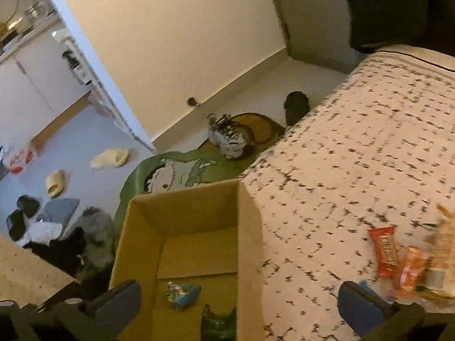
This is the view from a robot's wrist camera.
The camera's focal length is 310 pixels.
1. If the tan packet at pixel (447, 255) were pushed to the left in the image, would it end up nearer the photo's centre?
yes
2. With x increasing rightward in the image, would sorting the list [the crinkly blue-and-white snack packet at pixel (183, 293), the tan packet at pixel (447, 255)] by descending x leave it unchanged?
no
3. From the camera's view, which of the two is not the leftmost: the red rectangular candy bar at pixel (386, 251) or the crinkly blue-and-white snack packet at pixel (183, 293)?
the red rectangular candy bar
